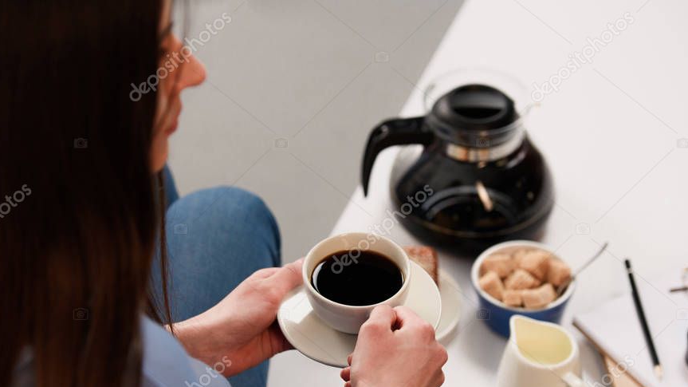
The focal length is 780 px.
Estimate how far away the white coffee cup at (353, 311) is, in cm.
84.2
